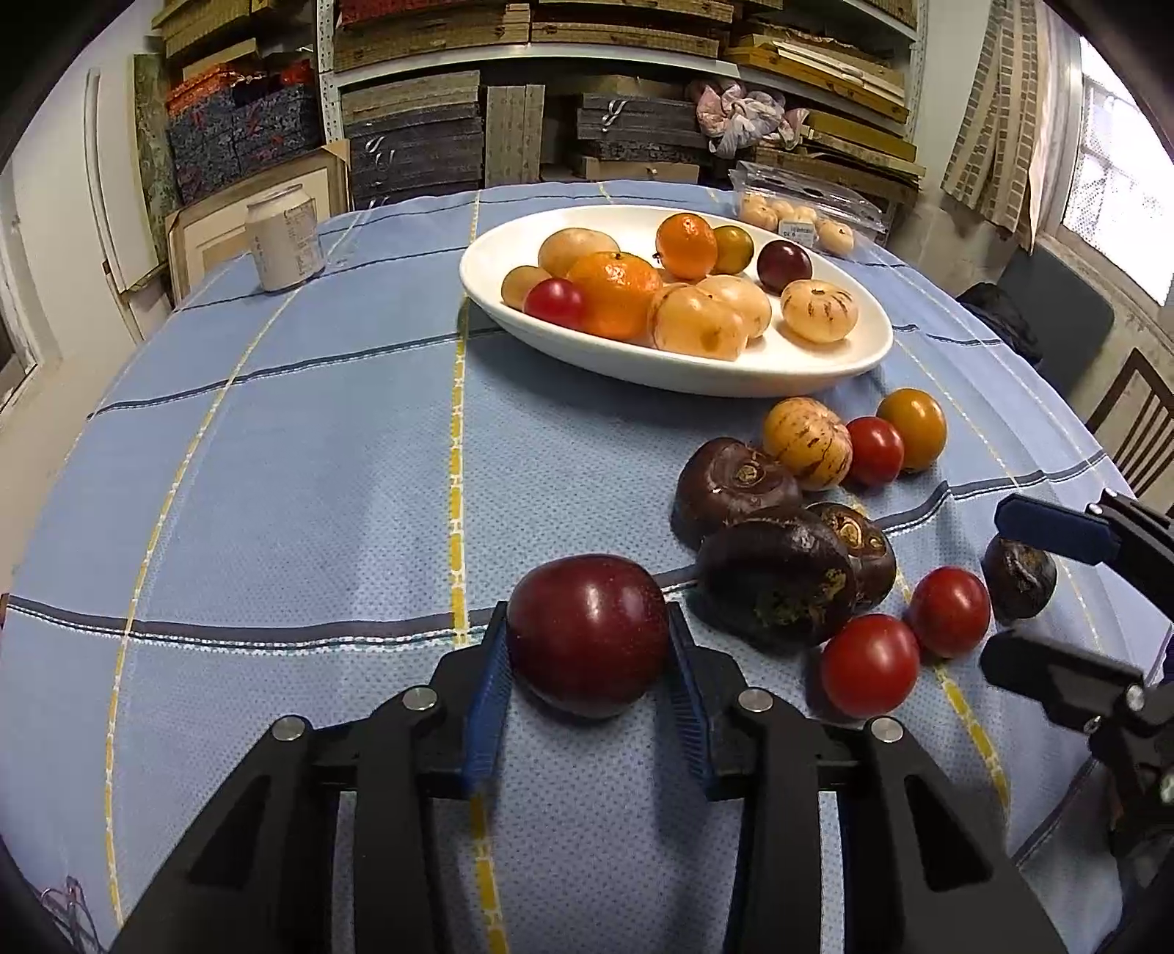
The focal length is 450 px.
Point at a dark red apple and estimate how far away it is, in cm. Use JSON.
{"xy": [588, 621], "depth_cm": 9.6}
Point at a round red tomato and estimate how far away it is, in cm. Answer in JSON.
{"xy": [870, 660], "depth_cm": 9.8}
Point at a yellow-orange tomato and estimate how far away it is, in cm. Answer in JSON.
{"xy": [687, 243], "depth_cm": 24.6}
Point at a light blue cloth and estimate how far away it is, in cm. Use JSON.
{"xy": [295, 588], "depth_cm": 13.0}
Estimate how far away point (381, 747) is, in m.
0.062
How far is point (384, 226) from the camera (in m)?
0.394
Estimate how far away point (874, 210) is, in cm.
34.2
